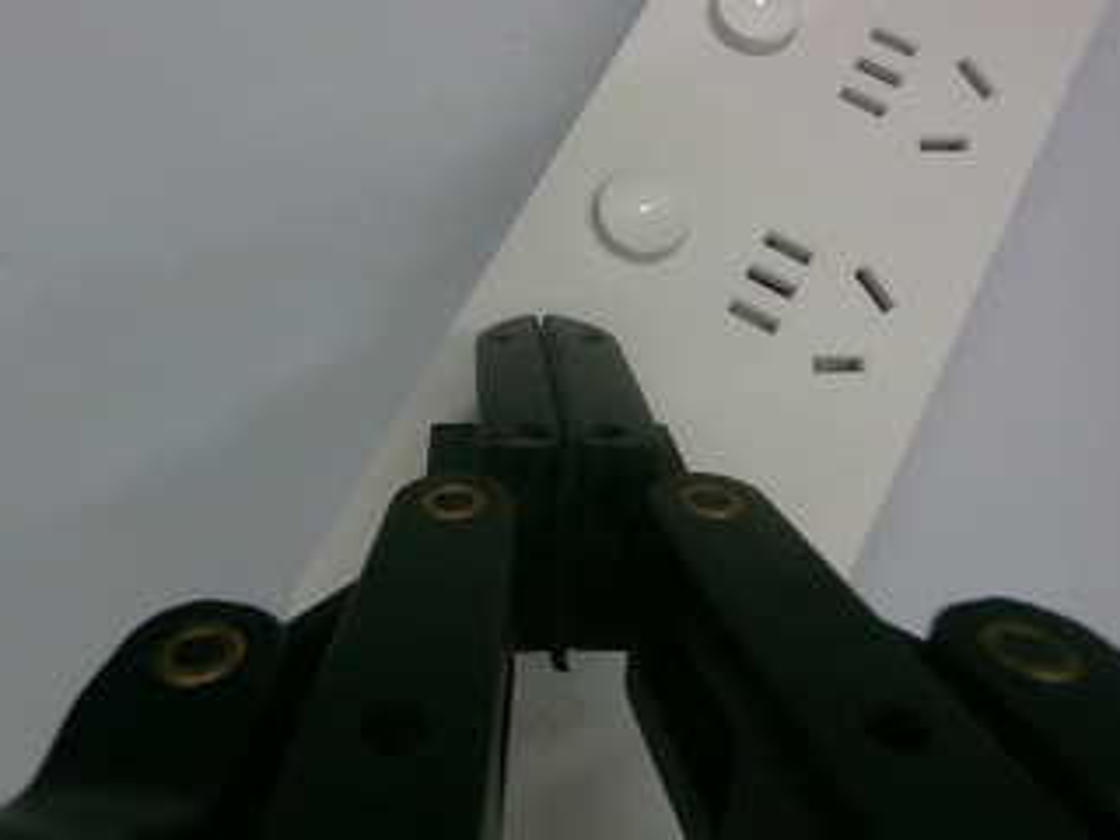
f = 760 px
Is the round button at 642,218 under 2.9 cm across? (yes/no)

Yes.

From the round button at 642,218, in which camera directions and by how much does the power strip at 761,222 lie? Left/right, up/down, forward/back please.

1.9 cm right, 0.0 cm down, 0.1 cm forward.

